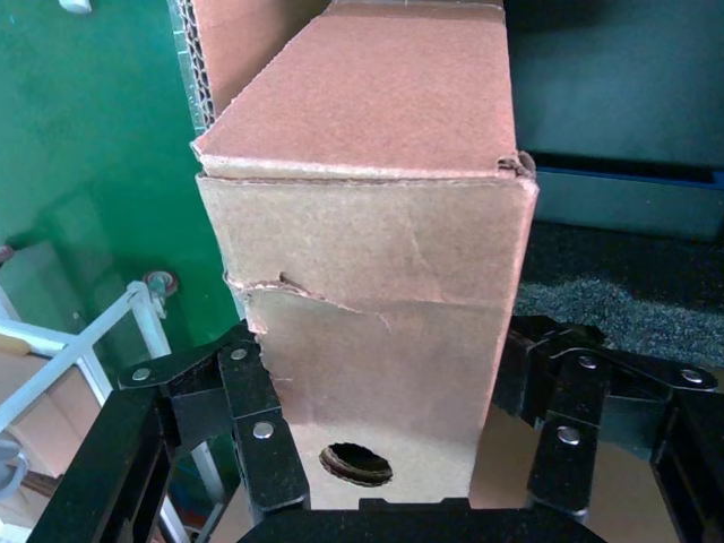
**Depth estimate for pixel (x=585, y=88), please. Measure in millimeters. Digits only.**
334

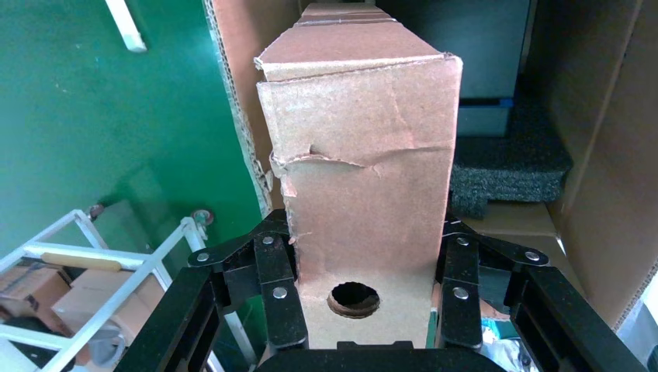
**Depth estimate for pixel (x=590, y=266), please. Measure in millimeters. Digits only.**
315

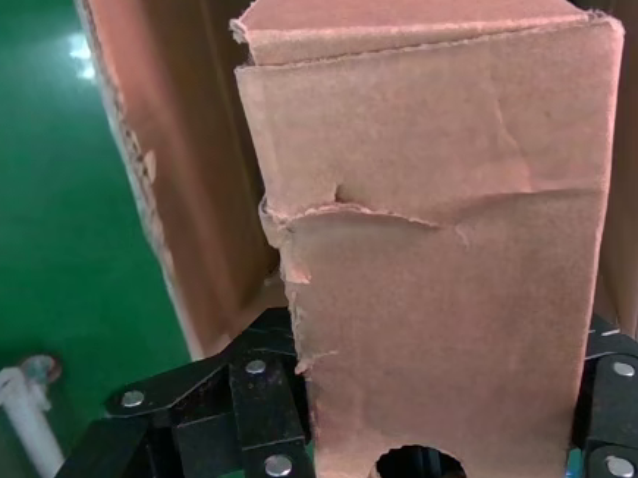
**Depth estimate for pixel (x=84, y=142), please. Measure in millimeters. Digits only.**
1336

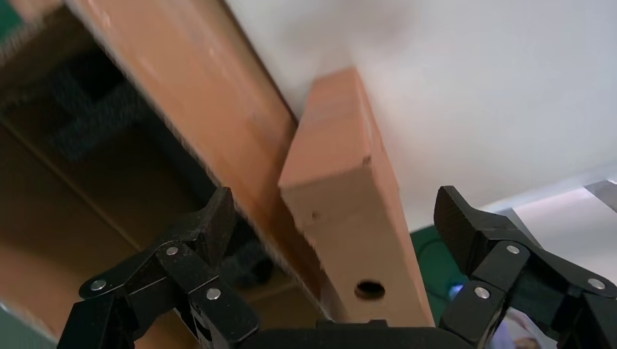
**Depth estimate for pixel (x=88, y=259), please. Measure in millimeters. Digits only.**
393

